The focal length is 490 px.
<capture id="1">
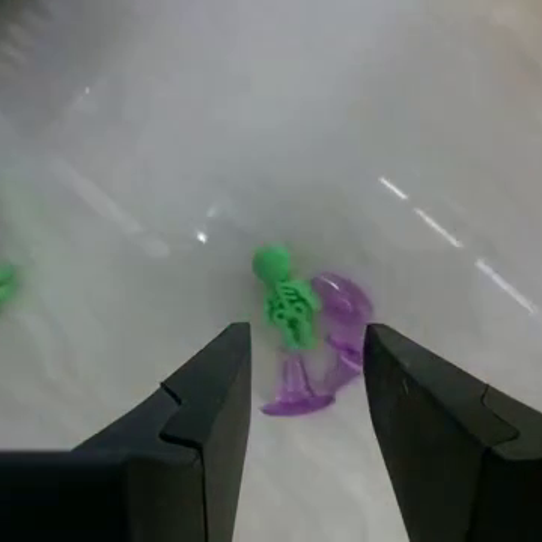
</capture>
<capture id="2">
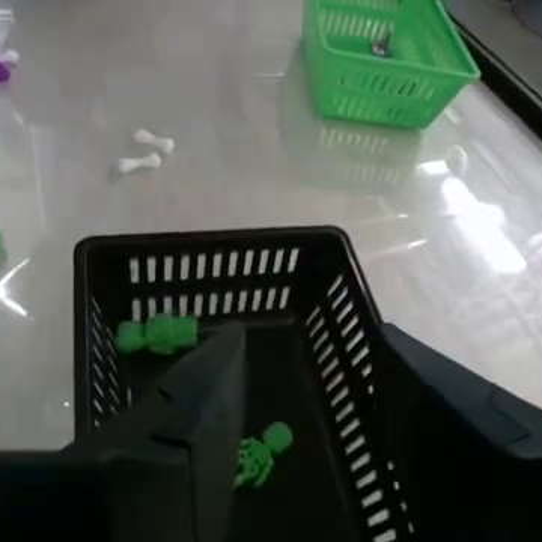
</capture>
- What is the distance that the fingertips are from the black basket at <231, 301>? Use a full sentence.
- Right now, the black basket at <231, 301> is 12 cm from the gripper tips.
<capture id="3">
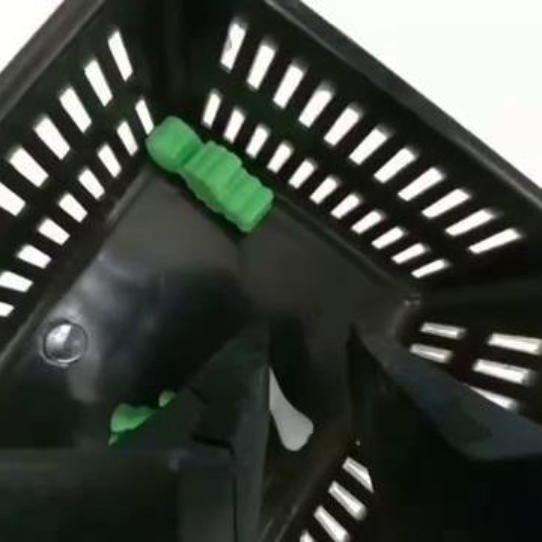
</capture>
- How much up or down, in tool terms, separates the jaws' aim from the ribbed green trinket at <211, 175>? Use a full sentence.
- Viewed through the wrist-mounted camera, the ribbed green trinket at <211, 175> is displaced vertically from the gripper's boresight by 3 cm up.
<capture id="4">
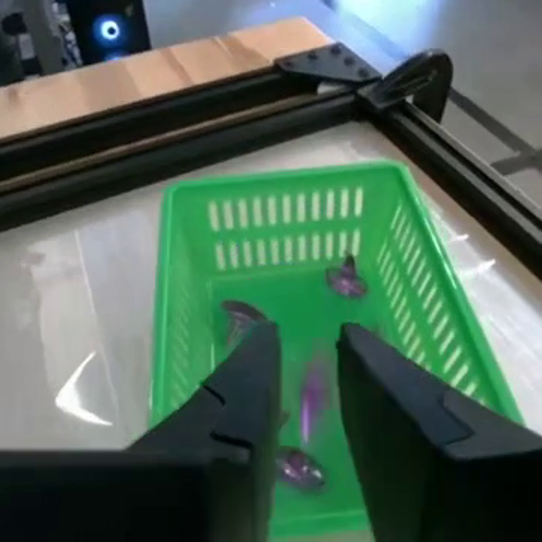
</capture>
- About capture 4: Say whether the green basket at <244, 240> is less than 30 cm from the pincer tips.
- yes
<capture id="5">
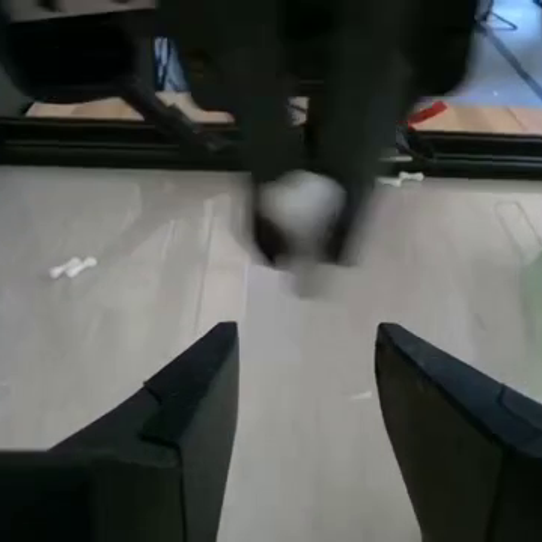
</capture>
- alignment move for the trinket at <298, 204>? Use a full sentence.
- You point straight at the trinket at <298, 204> after moving 1 cm to the left and 4 cm up.
